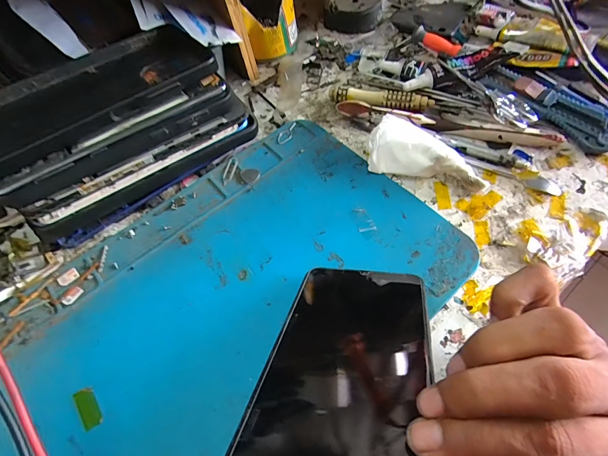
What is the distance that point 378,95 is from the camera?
0.300 metres

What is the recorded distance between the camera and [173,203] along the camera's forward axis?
0.277m

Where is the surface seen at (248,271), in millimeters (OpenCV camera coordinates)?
(-36, 30, 240)

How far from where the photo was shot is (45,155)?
0.225m

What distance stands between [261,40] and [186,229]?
199mm

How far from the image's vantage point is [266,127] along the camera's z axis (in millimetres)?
314

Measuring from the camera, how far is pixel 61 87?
0.863ft

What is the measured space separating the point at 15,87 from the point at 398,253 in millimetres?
287

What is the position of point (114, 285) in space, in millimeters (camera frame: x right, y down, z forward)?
(-127, 39, 250)

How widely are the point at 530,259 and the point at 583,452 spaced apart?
139 mm

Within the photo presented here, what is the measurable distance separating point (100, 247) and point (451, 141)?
27.9 cm

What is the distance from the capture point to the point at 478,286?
210 mm

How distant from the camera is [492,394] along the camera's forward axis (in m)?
0.104

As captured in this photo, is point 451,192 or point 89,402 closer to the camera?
point 89,402

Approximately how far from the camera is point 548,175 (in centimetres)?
24.7

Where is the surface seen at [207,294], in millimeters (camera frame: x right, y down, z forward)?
(-62, 44, 236)

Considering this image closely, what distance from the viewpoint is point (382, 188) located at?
10.22 inches

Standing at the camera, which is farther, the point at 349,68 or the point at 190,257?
the point at 349,68

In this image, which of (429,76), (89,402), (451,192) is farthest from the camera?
(429,76)

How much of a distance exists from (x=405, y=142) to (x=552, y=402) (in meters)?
0.196

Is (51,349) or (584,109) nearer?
(51,349)

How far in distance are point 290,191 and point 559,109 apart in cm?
23.2

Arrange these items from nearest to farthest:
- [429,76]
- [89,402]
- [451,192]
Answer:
[89,402] < [451,192] < [429,76]
